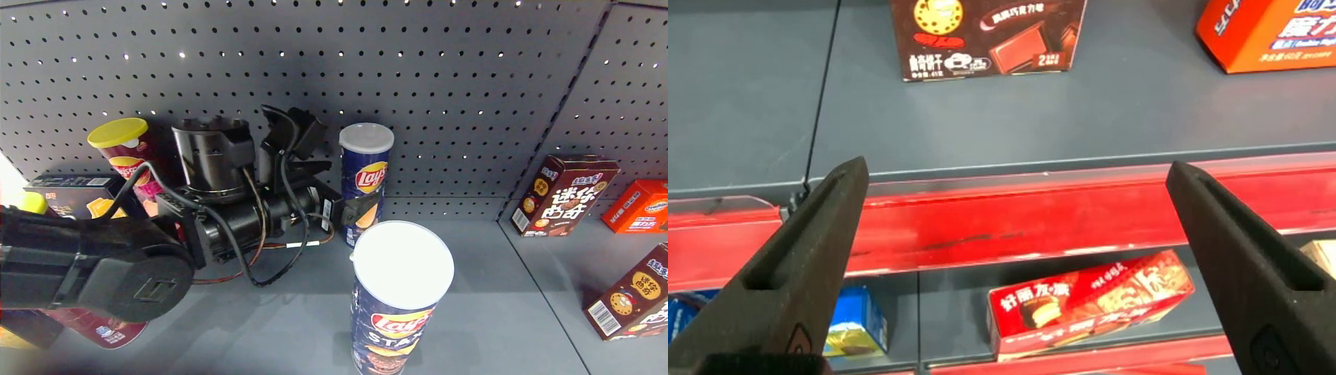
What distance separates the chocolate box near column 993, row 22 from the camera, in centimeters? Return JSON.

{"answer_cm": 18.4}

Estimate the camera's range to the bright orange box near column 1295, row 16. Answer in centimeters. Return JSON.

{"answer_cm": 19.4}

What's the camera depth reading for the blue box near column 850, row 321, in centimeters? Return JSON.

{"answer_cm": 42.4}

